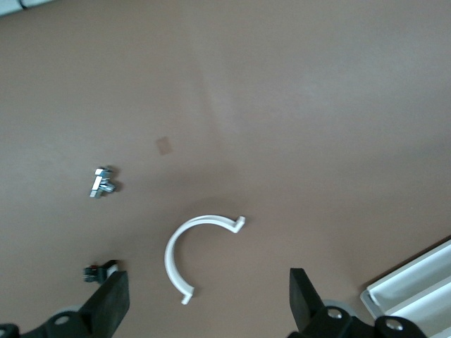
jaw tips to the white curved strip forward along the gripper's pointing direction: 12.4 in
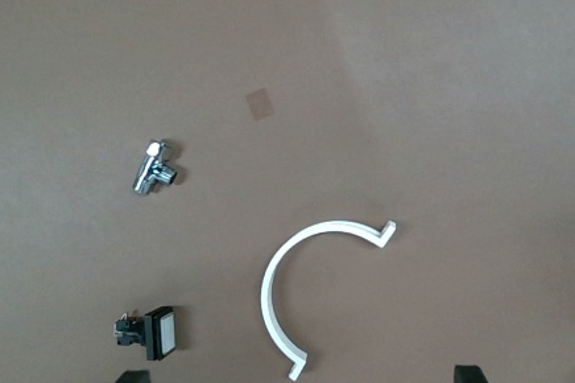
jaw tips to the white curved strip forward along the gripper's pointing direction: 14.5 in
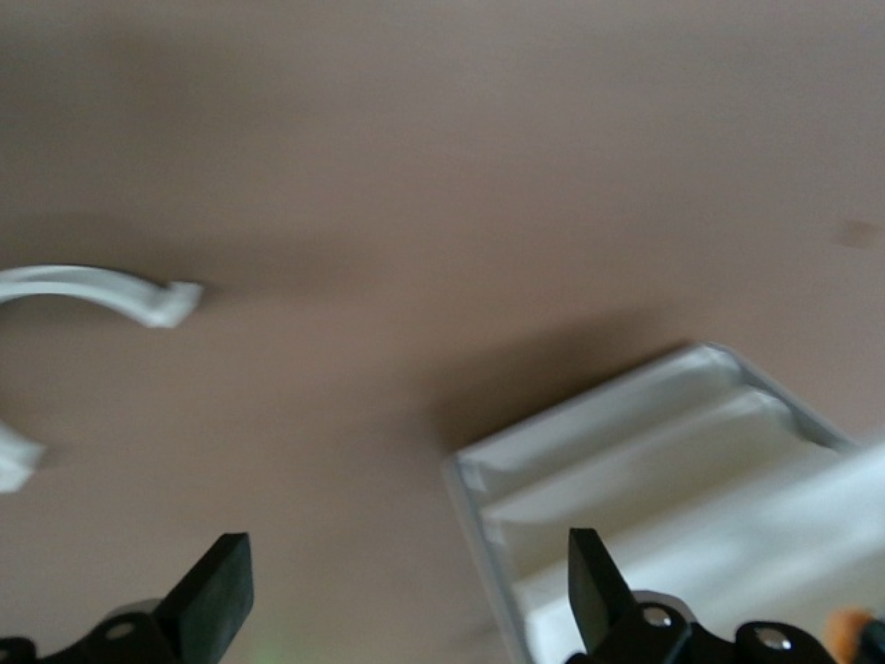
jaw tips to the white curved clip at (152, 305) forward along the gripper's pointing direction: 6.9 in
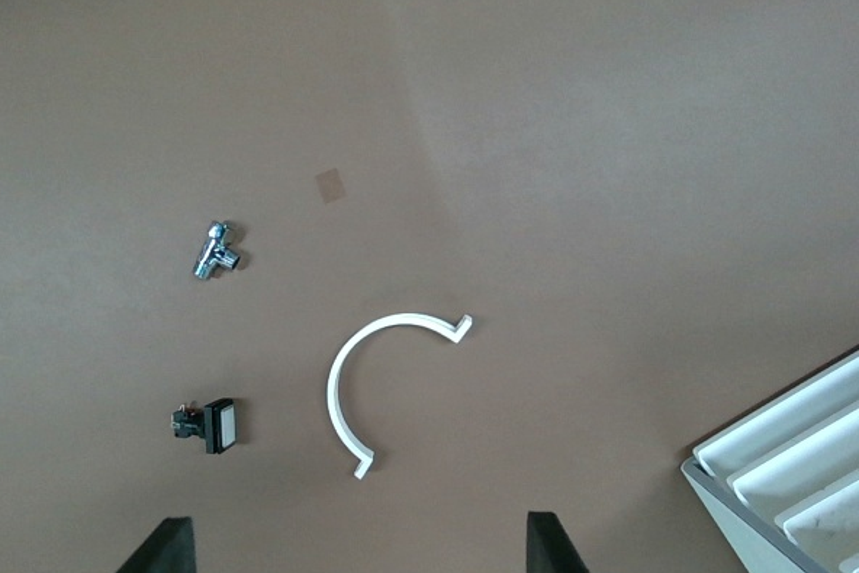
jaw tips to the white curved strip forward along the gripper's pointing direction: 15.9 in
